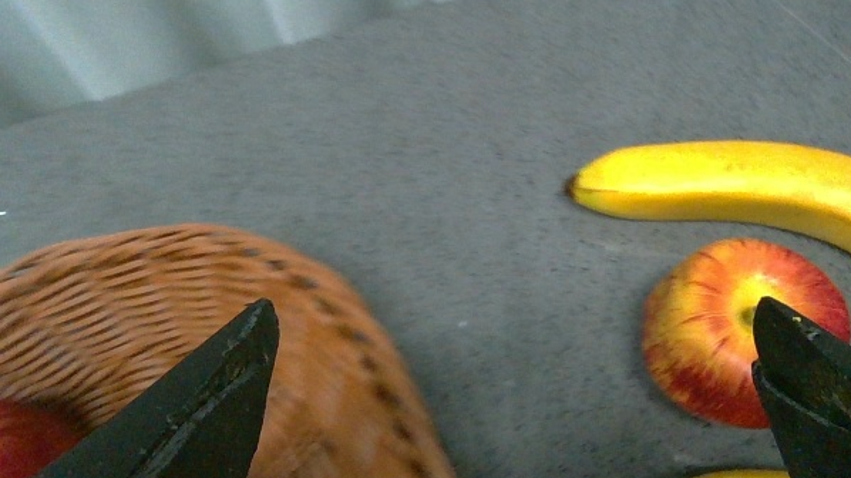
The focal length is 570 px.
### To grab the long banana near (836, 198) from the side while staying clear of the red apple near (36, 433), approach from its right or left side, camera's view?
right

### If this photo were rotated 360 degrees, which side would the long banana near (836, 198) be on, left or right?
right

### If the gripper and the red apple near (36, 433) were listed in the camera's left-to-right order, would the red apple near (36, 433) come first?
yes

